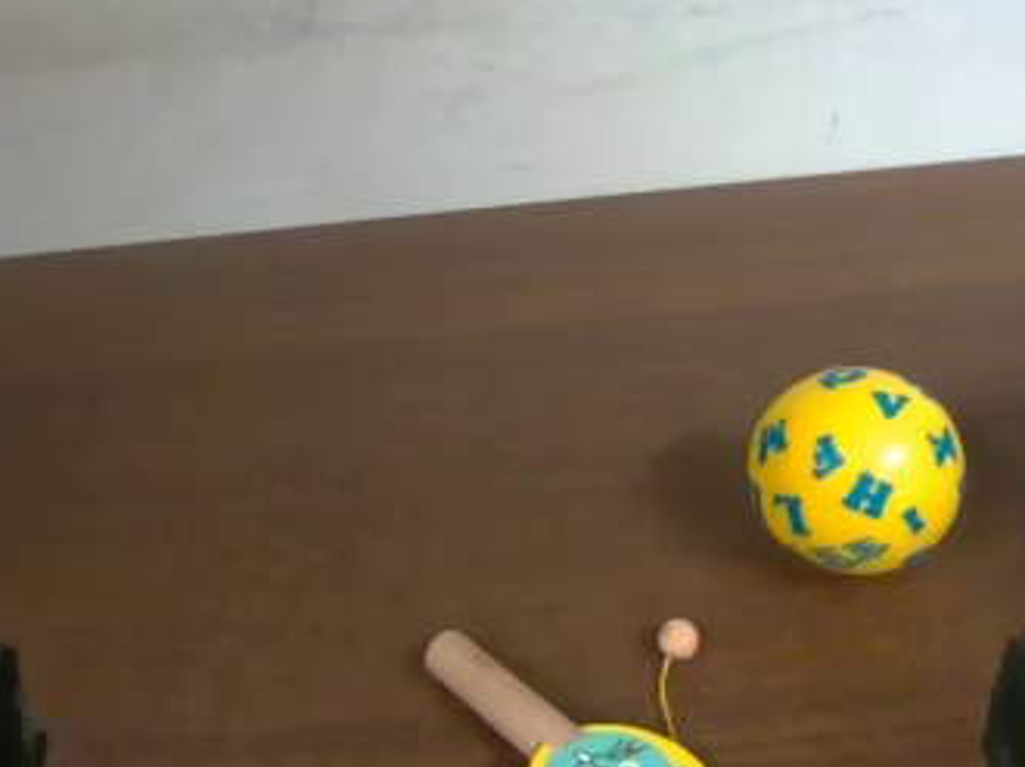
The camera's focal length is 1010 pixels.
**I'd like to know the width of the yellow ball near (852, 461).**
about 64 mm

